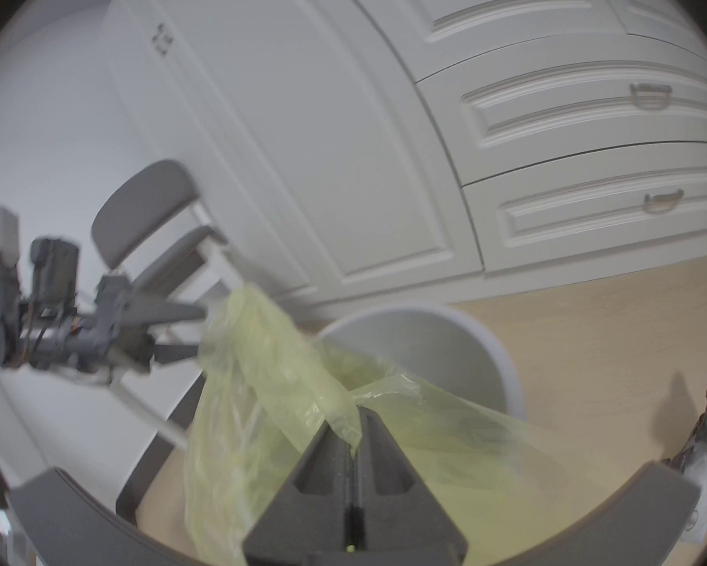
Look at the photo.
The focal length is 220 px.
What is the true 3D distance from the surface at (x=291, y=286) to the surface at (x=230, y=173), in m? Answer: 0.392 m
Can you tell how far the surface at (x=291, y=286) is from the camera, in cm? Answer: 71.1 cm
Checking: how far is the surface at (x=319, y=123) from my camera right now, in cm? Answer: 35.5 cm
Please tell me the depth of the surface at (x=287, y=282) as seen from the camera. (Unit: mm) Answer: 705 mm
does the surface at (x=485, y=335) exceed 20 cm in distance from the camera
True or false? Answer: False
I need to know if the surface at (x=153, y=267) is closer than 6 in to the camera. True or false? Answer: False
